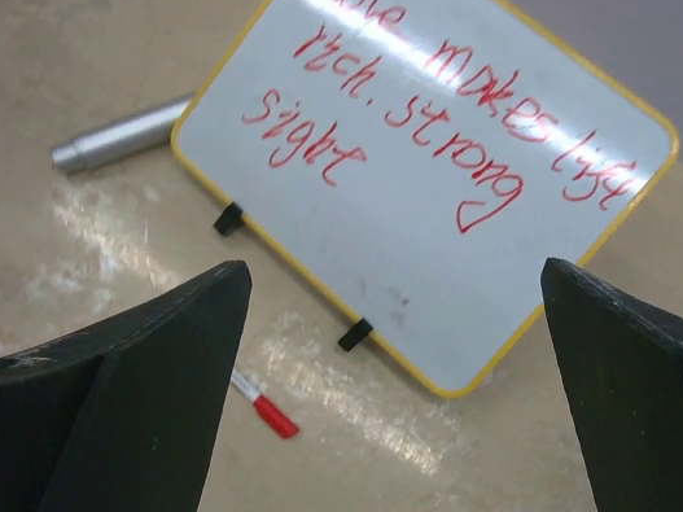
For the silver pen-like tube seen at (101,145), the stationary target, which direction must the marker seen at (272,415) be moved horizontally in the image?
left

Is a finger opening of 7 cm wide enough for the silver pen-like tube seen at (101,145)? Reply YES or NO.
YES

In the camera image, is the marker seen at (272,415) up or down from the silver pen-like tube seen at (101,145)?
down

